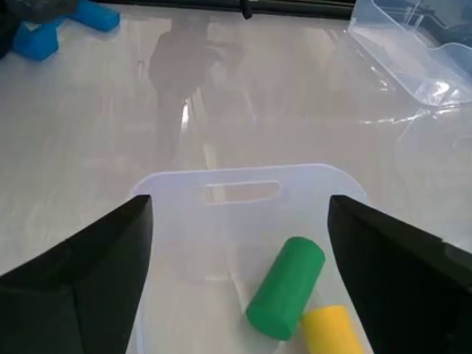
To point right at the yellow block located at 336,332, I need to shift 0.065 m to the right and 0.115 m down.
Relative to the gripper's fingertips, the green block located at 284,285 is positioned 0.038 m to the right, 0.098 m down and 0.087 m forward.
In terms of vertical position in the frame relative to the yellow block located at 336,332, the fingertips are further up.
